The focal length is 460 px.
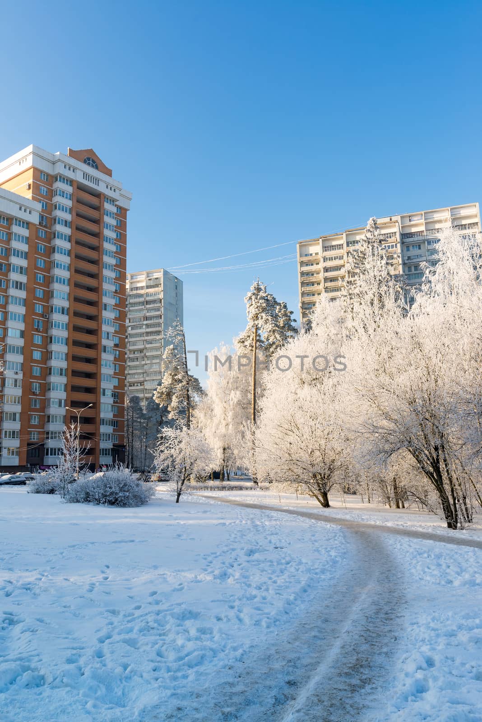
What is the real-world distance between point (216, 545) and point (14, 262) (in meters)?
61.8

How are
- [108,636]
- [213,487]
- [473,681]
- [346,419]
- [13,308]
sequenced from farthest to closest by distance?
[13,308] → [213,487] → [346,419] → [108,636] → [473,681]

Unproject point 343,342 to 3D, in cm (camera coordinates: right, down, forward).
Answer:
(684, -122, 3080)

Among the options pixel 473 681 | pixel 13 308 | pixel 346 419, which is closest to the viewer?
pixel 473 681

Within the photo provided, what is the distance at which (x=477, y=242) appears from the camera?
1839 centimetres

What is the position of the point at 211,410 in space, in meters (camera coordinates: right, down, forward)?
(-3.23, 5.53, 51.03)

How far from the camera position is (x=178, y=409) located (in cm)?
5397

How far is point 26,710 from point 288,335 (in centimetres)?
4540

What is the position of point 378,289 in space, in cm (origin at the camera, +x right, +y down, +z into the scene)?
(923, -482, 3081)

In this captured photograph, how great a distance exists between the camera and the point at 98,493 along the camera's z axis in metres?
22.3

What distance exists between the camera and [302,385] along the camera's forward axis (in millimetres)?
31297

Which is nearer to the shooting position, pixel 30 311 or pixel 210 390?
pixel 210 390

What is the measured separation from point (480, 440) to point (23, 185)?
235 ft

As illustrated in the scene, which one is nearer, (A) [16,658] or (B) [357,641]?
(A) [16,658]

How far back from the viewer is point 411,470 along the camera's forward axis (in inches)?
826

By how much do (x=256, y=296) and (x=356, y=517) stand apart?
97.2 ft

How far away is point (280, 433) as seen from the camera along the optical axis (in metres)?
28.2

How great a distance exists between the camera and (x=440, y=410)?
16828 mm

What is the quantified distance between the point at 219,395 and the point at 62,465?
72.0 feet

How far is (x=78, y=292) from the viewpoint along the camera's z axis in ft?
227

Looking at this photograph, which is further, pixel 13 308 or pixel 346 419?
pixel 13 308

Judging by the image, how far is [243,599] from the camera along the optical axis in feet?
25.3

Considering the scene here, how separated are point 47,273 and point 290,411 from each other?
172 feet
